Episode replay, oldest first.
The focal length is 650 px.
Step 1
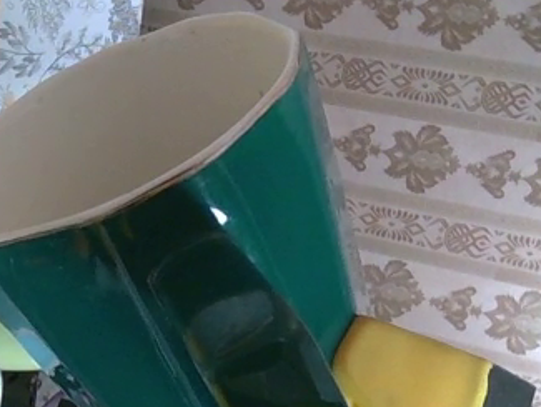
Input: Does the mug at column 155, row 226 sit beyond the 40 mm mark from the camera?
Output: yes
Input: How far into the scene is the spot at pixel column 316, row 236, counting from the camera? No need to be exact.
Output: 130 mm
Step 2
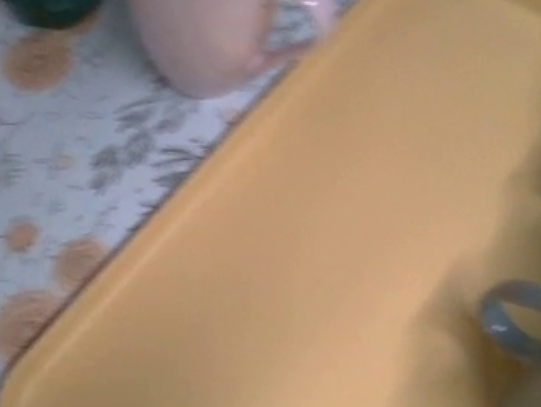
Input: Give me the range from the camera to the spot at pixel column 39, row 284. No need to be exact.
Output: 319 mm
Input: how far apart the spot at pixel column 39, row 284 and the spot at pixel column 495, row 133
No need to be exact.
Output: 256 mm
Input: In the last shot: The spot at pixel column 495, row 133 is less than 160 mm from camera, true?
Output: no
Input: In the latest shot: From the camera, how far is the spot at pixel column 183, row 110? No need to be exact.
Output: 374 mm
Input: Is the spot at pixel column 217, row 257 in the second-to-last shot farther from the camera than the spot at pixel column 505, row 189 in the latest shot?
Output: no
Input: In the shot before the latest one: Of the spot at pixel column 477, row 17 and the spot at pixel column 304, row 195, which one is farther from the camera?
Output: the spot at pixel column 477, row 17
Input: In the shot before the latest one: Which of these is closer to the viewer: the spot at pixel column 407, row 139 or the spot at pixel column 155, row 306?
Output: the spot at pixel column 155, row 306
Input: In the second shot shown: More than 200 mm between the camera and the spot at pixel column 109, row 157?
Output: yes
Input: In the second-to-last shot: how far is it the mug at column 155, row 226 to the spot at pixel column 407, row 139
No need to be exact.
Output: 594 mm
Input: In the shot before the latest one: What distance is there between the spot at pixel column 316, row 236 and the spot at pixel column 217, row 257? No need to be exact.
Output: 31 mm
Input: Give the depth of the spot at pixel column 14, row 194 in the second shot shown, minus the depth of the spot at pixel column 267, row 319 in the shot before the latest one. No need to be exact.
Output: 246 mm
